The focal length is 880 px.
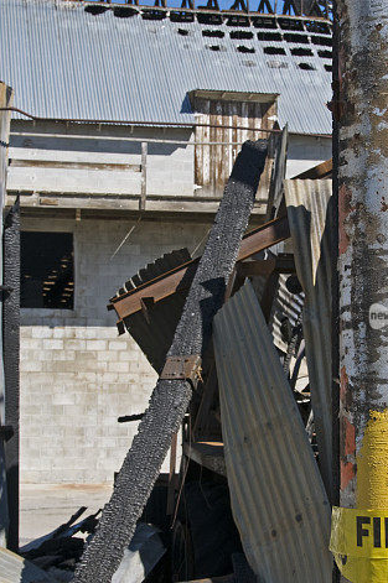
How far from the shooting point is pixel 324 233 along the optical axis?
6.00 metres

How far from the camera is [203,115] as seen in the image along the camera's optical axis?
61.5 ft

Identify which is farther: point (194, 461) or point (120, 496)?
point (194, 461)

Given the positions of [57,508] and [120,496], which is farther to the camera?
[57,508]

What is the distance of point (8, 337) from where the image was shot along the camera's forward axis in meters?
7.50

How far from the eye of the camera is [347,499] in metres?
1.87

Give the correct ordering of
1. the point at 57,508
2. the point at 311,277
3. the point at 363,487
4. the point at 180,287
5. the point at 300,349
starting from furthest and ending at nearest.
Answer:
the point at 57,508 → the point at 300,349 → the point at 180,287 → the point at 311,277 → the point at 363,487

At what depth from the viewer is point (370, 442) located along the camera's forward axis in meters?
1.81

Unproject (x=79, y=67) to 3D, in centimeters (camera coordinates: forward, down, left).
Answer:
(1913, -478, 242)

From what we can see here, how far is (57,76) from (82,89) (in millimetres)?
657

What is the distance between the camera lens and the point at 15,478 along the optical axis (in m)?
7.26

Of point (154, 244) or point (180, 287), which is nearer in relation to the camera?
point (180, 287)

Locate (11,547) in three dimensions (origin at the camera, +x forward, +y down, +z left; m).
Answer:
(7.31, 2.12, 1.50)

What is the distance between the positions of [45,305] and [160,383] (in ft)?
55.7

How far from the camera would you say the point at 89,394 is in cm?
1629

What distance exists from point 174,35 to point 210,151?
437 cm

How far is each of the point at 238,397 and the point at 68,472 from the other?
10.5 m

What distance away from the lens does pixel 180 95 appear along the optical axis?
62.2 feet

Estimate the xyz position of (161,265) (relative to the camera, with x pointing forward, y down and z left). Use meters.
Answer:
(8.09, -0.24, 0.29)

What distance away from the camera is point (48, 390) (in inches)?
636

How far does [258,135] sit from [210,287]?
1273 centimetres

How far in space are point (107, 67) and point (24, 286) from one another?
540 cm

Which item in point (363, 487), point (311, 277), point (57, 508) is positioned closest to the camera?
point (363, 487)
